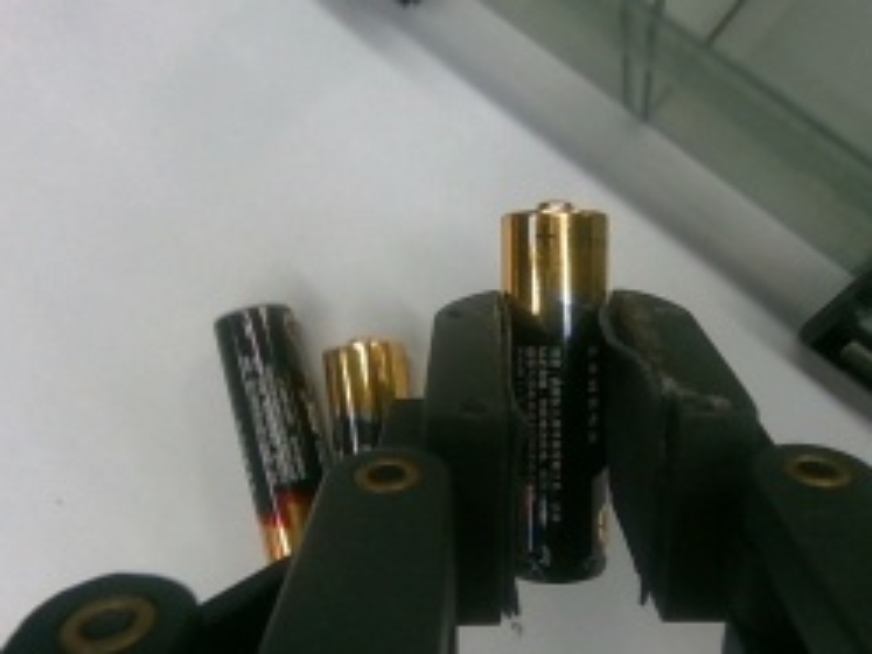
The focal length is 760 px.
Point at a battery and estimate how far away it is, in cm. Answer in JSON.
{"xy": [274, 417], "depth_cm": 13.0}
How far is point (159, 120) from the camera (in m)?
0.149
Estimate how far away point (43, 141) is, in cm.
15.3
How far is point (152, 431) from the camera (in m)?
0.147
